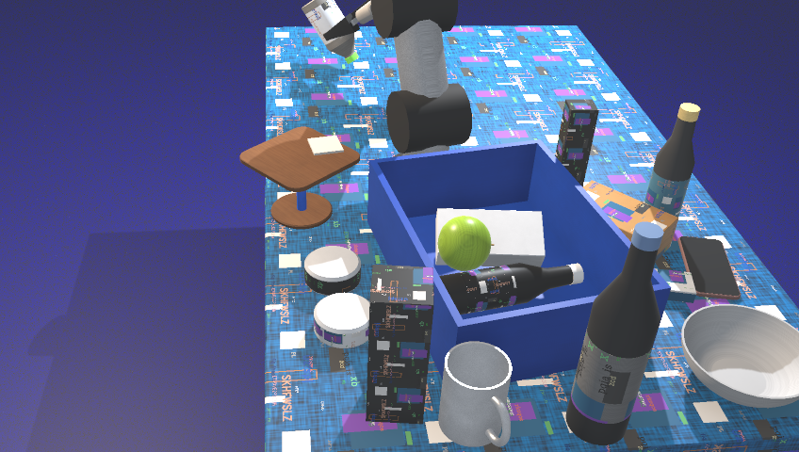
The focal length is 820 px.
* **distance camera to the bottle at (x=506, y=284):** 1167mm
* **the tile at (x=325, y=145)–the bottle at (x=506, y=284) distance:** 389mm
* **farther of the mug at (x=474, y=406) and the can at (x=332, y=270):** the can
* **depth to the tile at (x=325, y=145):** 1340mm
